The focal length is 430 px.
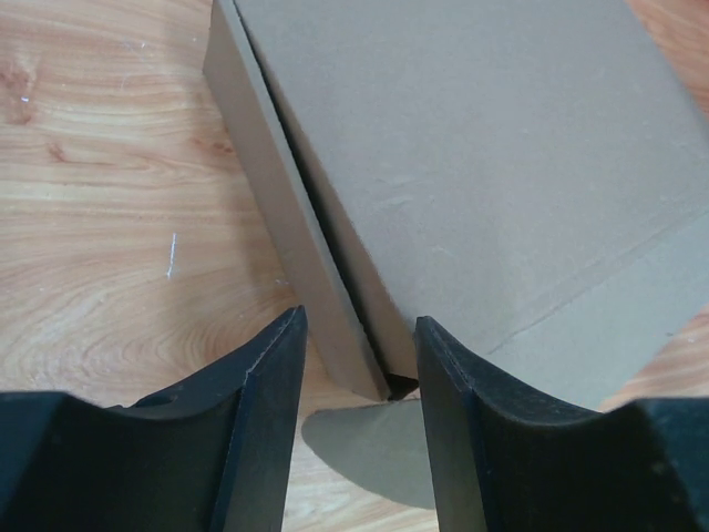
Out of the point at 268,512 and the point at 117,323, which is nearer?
the point at 268,512

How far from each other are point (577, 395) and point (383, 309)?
0.100 metres

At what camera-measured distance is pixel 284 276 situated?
231 millimetres

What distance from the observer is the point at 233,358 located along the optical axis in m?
0.101

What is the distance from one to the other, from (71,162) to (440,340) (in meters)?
0.185

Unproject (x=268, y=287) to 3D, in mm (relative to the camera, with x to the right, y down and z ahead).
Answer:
(-49, 9, 227)

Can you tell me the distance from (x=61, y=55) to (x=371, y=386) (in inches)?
8.09

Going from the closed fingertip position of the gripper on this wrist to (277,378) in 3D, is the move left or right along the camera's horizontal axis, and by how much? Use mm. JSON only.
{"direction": "left", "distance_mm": 20}

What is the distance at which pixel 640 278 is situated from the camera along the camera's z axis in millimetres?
211

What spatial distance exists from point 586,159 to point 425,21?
0.104 metres

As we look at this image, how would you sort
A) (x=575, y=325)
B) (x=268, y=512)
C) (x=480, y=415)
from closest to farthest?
(x=480, y=415) < (x=268, y=512) < (x=575, y=325)

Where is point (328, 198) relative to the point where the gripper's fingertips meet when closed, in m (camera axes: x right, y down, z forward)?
(-0.012, -0.046, 0.020)

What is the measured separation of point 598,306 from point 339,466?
15.2 cm

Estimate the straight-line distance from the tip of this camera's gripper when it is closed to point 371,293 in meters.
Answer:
0.021

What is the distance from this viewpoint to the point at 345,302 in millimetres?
173

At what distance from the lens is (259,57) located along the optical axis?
0.175 metres

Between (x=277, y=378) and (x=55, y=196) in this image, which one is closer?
(x=277, y=378)

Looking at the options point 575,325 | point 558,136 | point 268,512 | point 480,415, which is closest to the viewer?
point 480,415

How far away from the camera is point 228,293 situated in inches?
8.58

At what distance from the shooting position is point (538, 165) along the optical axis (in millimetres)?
204

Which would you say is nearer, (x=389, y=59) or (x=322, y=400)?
(x=389, y=59)

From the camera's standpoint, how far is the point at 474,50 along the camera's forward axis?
0.211 metres

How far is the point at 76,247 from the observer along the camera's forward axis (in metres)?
0.192

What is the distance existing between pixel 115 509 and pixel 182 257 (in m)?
0.180

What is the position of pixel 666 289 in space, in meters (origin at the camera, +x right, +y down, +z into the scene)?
(0.159, 0.010, 0.222)

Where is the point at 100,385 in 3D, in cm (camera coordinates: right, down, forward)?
(-11.6, 5.1, 19.0)

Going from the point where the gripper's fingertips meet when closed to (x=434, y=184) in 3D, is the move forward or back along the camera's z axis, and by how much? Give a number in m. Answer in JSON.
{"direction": "forward", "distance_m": 0.032}
